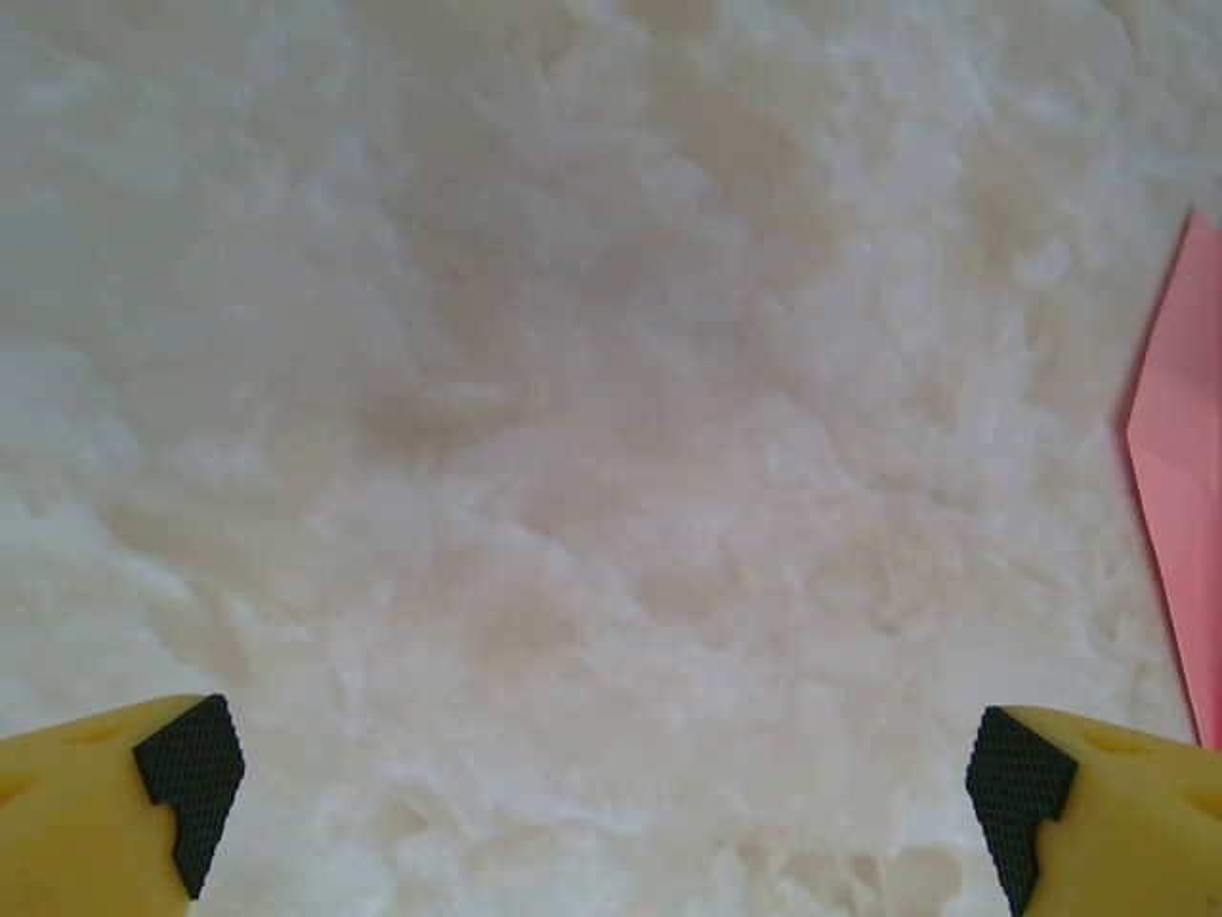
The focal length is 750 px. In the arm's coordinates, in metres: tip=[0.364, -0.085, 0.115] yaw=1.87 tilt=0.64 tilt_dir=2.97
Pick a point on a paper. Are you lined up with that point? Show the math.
Paper: pixel (1177, 402)
Spot straight below the gripper: (475, 639)
Gap right in the image ≈ 0.244 m
Gap up in the image ≈ 0.076 m
Image right, in the arm's axes = (cos(yaw), sin(yaw)) = (cos(1.87), sin(1.87)) = (-0.295, 0.956)
Image up, in the arm's axes = (-sin(yaw), cos(yaw)) = (-0.956, -0.295)
Move = gap right × image right + gap up × image up = 0.244 × (-0.295, 0.956) + 0.076 × (-0.956, -0.295) = (-0.145, 0.211) m
Target = tip + move = (0.364, -0.085) + (-0.145, 0.211) = (0.219, 0.126) m
Distance to move = √((-0.145)² + 0.211²) = 0.256 m
Lined up (within 0.02 m)? 0.256 ≥ 0.02, so no
